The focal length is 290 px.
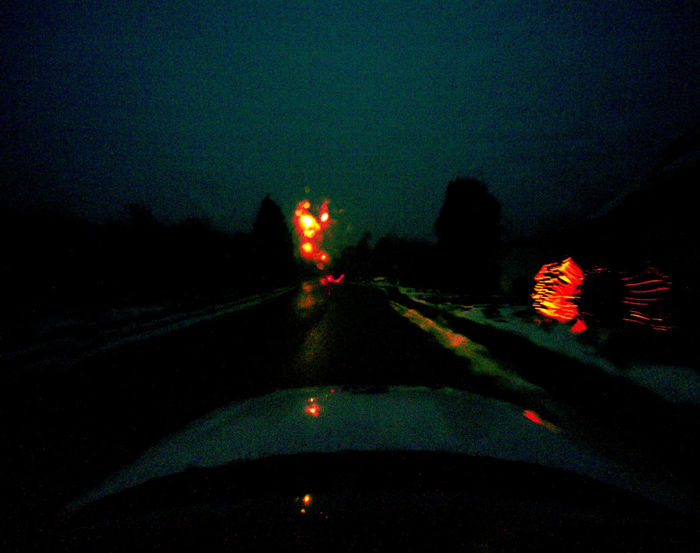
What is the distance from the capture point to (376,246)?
196 feet

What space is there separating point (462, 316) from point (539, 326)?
10.3 feet

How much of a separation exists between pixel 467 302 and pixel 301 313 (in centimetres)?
756

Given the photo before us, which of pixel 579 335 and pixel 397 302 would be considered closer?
pixel 579 335

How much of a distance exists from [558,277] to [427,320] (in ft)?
15.3

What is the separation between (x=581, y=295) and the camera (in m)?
7.97

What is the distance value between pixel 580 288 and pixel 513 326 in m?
2.33

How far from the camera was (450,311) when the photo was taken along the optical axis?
11.7 m

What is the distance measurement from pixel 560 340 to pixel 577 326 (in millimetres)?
949

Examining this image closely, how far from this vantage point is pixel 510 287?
15.8m

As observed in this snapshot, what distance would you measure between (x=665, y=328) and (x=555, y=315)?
8.01 ft

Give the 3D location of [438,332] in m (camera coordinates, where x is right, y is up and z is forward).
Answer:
(2.23, -1.39, 7.30)

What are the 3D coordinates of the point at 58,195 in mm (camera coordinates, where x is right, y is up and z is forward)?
(-8426, 2319, 8702)

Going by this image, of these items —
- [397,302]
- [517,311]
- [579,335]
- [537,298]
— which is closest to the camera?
[579,335]

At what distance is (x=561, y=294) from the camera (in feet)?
29.9

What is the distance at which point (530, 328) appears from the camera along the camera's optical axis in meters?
7.29

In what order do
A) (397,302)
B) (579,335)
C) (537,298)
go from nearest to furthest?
(579,335) < (537,298) < (397,302)

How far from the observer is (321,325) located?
930 cm

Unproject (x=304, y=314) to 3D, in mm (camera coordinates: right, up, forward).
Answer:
(-1852, -1516, 11753)

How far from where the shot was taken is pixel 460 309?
1153 centimetres

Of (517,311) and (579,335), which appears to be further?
(517,311)

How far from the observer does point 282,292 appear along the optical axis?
24.4 m
